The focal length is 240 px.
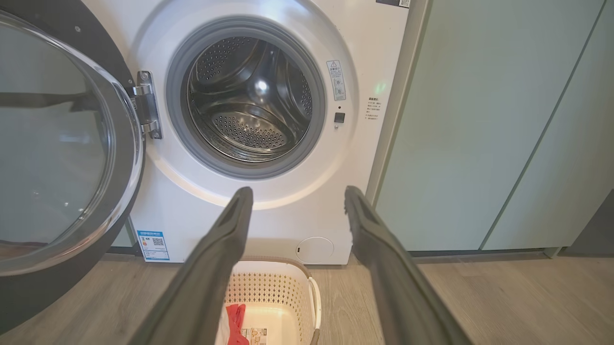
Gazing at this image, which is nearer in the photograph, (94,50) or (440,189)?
(94,50)

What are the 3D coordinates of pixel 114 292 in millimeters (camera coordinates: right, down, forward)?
(-506, 339, 600)

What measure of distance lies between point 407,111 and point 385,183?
0.604ft

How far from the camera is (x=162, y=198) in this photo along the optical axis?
564 millimetres

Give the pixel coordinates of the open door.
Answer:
[57, 144]

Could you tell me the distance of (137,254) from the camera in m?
0.653

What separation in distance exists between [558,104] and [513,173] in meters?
0.197

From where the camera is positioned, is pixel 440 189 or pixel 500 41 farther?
pixel 440 189

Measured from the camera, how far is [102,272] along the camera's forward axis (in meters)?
0.648

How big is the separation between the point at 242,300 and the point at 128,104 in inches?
19.96

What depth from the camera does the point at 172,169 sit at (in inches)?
21.48

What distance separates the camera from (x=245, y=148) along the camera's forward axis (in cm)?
53.9

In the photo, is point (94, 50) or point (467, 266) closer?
point (94, 50)

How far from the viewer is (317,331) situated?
0.408 meters

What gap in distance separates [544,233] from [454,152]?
53.8 centimetres

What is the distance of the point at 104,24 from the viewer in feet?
1.308

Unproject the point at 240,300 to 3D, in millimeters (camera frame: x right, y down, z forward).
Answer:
(-165, 344, 588)

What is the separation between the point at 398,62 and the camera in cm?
47.0
